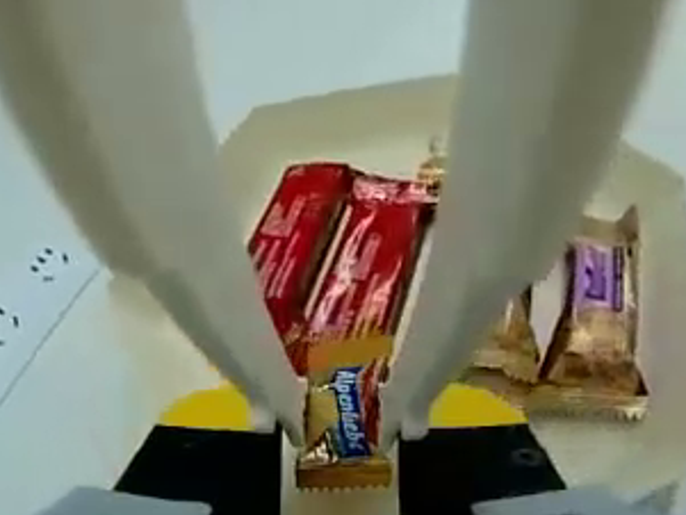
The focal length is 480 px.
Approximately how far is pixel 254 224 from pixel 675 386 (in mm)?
162

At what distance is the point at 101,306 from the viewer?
19.0cm

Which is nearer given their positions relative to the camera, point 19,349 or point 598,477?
point 598,477

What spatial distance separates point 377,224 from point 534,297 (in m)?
0.063

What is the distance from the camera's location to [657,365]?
127mm

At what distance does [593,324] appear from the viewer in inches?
5.31

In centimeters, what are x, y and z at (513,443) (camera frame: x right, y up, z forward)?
(3.2, -3.7, 8.5)

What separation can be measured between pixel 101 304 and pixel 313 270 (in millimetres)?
98

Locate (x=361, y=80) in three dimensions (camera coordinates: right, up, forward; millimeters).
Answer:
(11, 106, 277)

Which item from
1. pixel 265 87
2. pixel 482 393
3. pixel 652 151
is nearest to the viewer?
pixel 482 393

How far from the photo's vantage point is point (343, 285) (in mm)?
161

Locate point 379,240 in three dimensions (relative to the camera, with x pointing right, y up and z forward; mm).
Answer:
(13, 6, 171)

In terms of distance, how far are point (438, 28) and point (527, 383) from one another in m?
0.269

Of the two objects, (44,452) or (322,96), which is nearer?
(44,452)

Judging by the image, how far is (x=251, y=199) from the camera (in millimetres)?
195

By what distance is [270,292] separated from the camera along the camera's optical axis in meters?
0.164

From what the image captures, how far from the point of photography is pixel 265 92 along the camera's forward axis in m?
0.281

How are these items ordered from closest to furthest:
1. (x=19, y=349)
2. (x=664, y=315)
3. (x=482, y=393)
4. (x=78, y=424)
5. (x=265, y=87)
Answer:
(x=482, y=393)
(x=664, y=315)
(x=78, y=424)
(x=19, y=349)
(x=265, y=87)

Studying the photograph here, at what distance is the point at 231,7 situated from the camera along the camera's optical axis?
388mm

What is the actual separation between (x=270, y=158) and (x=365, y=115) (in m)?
0.051

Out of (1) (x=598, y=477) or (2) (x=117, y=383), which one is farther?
(2) (x=117, y=383)

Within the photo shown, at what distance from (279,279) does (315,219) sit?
0.093 ft

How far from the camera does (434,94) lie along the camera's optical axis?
8.58 inches
